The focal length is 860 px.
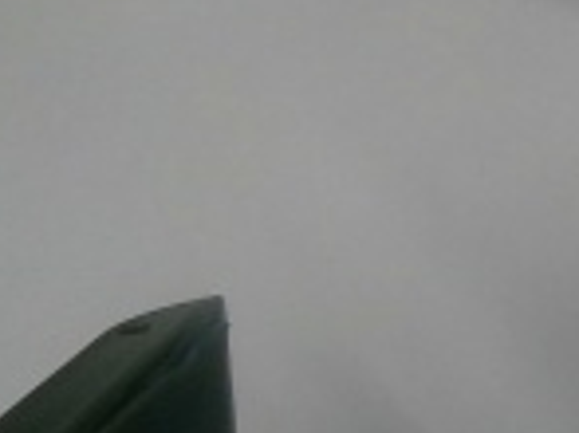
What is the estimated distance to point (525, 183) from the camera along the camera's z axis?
0.168m

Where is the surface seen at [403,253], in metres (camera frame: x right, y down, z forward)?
(0.022, 0.007, 0.165)

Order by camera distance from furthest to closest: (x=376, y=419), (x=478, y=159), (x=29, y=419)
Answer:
(x=478, y=159) > (x=376, y=419) > (x=29, y=419)

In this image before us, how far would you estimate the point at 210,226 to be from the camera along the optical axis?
181 millimetres

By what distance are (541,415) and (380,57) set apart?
0.313 ft

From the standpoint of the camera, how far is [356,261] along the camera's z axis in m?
0.167

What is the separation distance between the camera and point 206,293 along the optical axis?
0.171 meters

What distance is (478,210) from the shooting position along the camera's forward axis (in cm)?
16.7

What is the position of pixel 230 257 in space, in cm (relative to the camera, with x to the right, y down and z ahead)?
(-1.1, 0.8, 17.5)

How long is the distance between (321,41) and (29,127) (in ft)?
0.220

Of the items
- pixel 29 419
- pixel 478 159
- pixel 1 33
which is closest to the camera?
pixel 29 419

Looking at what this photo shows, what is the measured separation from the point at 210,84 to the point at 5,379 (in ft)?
0.254

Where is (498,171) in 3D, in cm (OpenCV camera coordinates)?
(4.2, -0.9, 17.1)

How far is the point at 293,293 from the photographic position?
0.166m

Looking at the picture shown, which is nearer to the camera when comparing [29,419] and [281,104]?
[29,419]

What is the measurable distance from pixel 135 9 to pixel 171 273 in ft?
0.266

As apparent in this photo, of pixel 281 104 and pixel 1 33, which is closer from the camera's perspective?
pixel 281 104

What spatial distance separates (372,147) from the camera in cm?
18.4

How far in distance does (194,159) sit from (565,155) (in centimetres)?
7.8

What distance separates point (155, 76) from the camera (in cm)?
21.2

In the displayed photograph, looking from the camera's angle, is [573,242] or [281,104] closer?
[573,242]

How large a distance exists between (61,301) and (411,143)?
75mm

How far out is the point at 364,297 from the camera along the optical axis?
16.2 centimetres
